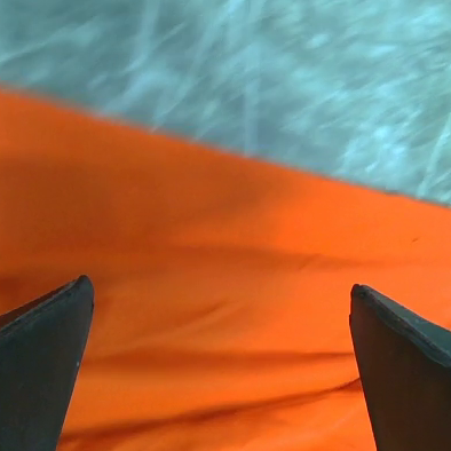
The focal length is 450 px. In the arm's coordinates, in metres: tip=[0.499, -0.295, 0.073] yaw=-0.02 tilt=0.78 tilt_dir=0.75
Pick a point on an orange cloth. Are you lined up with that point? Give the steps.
Orange cloth: at (218, 401)
Spot straight below the gripper: (158, 246)
Offset right in the image ≈ 0.026 m
Offset up in the image ≈ -0.090 m
Image right, in the arm's axes = (cos(yaw), sin(yaw)) = (cos(-0.02), sin(-0.02)) = (1.000, -0.020)
Image up, in the arm's axes = (-sin(yaw), cos(yaw)) = (0.020, 1.000)
Move = offset right × image right + offset up × image up = 0.026 × (1.000, -0.020) + (-0.090) × (0.020, 1.000) = (0.024, -0.091) m
New position = tip + move = (0.499, -0.295) + (0.024, -0.091) = (0.523, -0.386) m
Distance to move = √(0.024² + (-0.091)²) = 0.094 m
Lined up (within 0.02 m)? 0.094 ≥ 0.02, so no
